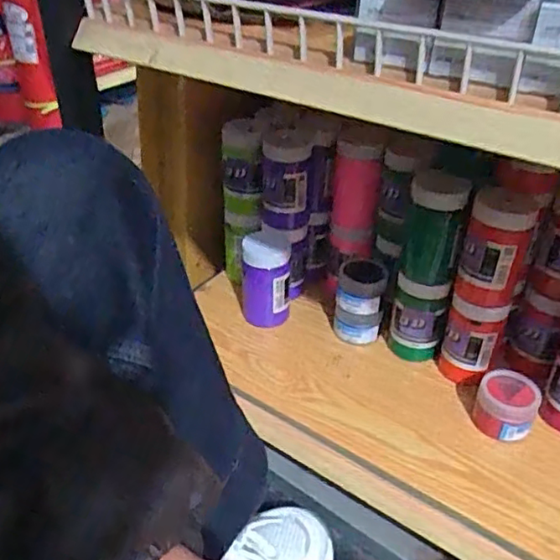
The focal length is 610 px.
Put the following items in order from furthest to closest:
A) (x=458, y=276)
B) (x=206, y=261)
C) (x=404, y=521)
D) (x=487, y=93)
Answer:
(x=206, y=261) → (x=458, y=276) → (x=404, y=521) → (x=487, y=93)

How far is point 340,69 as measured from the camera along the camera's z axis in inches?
17.33

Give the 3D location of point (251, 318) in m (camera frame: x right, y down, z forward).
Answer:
(-0.037, 0.050, 0.802)

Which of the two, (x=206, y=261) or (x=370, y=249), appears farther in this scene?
(x=206, y=261)

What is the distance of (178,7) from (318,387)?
0.43 meters

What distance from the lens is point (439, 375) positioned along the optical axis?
0.72m

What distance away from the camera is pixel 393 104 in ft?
1.34

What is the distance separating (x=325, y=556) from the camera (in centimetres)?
63.8

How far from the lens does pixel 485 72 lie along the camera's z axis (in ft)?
1.23

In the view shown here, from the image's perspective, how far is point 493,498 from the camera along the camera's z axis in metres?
0.59

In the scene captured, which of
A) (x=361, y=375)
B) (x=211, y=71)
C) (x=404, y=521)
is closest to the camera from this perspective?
(x=211, y=71)

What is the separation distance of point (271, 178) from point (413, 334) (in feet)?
0.86

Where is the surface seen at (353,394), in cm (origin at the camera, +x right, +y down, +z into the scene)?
(8.5, 13.2, 70.4)

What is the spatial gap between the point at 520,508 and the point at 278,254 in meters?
0.38

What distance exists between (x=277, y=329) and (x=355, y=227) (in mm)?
167

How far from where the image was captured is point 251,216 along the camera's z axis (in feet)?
2.71

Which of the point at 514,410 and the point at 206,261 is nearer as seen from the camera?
the point at 514,410

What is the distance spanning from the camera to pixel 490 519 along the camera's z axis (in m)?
0.58

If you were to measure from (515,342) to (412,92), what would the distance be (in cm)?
40.6

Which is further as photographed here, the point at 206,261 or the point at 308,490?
the point at 206,261

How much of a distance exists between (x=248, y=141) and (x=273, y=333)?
0.828 ft

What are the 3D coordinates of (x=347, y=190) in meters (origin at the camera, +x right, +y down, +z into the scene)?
(0.086, -0.114, 0.778)

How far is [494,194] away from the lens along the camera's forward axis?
62.8 cm
